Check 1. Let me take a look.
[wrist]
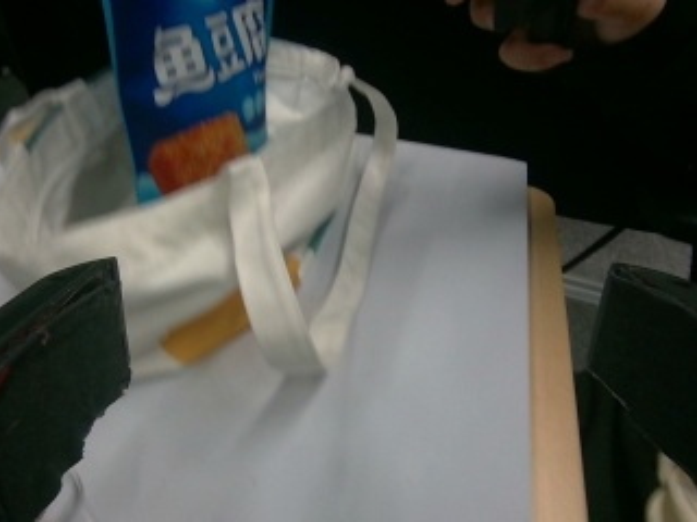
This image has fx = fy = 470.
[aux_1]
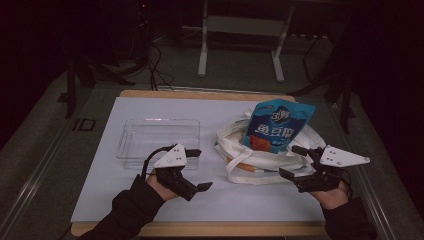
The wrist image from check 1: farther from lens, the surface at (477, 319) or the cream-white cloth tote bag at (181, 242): the surface at (477, 319)
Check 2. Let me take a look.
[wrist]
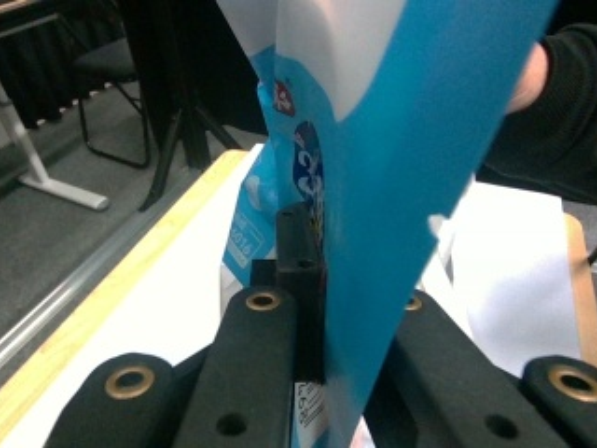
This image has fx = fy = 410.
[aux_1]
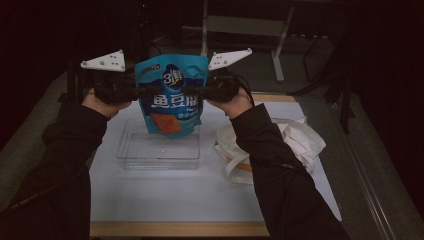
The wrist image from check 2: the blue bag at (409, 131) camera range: 4.9 cm
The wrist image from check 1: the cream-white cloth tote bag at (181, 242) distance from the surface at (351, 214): 18.2 cm
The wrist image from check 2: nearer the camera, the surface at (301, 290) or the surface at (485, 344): the surface at (301, 290)
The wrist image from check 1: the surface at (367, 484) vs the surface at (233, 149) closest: the surface at (367, 484)
